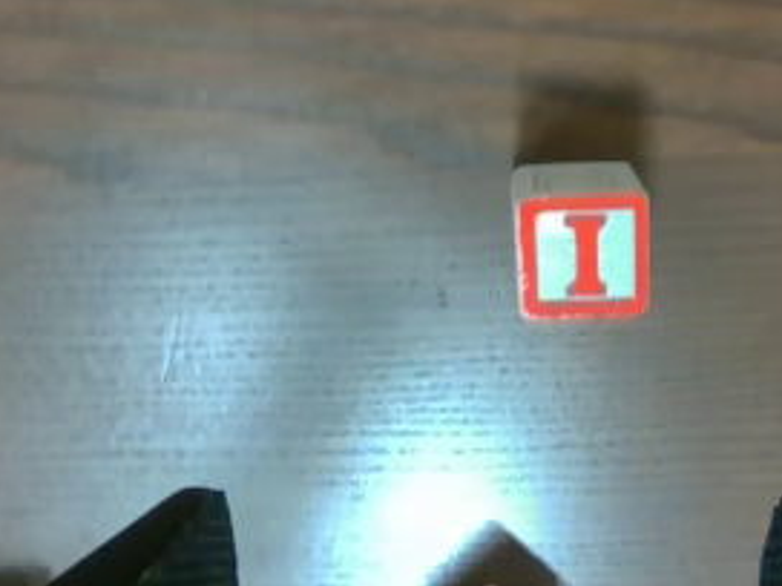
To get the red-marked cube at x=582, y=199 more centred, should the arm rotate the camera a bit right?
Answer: yes
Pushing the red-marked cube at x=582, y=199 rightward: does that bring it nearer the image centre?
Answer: no
